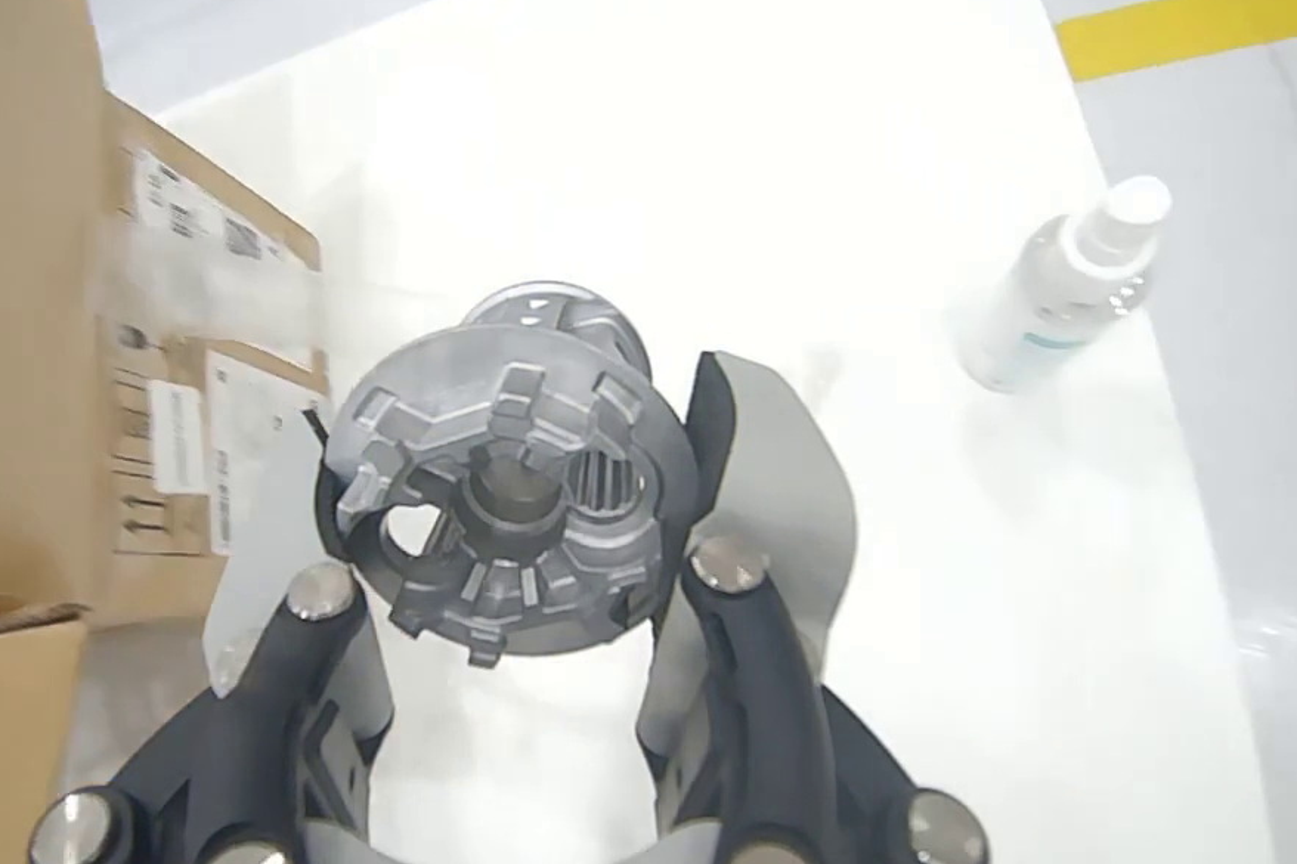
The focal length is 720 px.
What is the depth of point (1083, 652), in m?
0.279
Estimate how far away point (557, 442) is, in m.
0.102
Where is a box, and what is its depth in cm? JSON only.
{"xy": [5, 387], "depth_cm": 23.1}
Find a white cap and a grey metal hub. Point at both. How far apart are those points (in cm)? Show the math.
White cap: at (1107, 241), depth ≈ 19.4 cm
Grey metal hub: at (523, 420), depth ≈ 10.2 cm
Gap in the image plane ≈ 16.9 cm
Depth gap = 19.4 − 10.2 = 9.2 cm
Distance = √(gap in the image plane² + depth gap²) = √(16.9² + 9.2²) = 19.2 cm
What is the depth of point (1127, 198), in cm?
18.3
